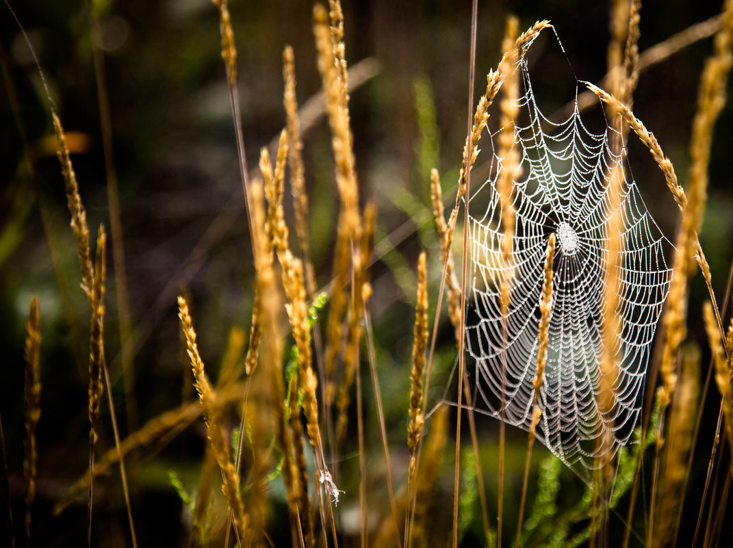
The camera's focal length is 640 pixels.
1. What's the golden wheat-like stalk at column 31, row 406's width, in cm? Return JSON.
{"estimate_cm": 0.7}
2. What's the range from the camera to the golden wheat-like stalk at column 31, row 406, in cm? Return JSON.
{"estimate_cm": 36.5}
